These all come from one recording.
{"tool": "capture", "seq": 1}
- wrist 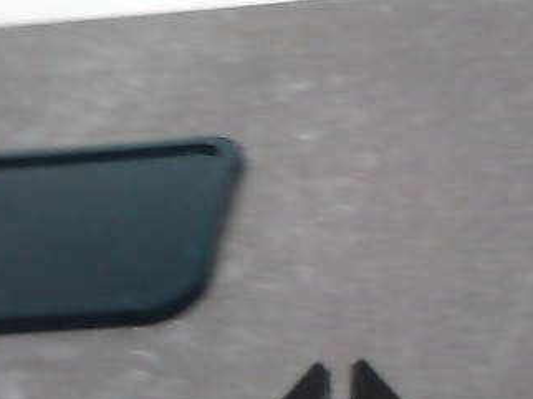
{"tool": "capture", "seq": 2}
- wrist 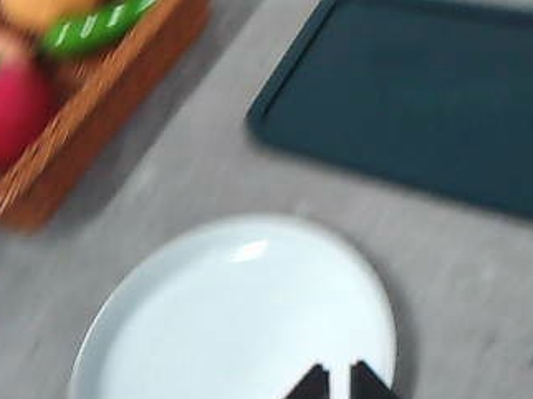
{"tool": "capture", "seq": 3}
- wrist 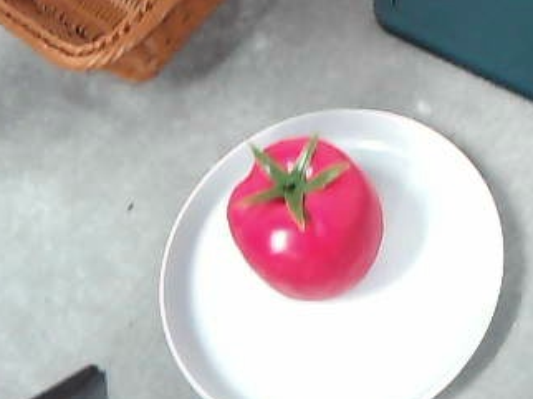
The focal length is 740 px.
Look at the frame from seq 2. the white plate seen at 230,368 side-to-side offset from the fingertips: Left: 2 inches.
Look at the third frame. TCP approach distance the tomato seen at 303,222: 9 inches.
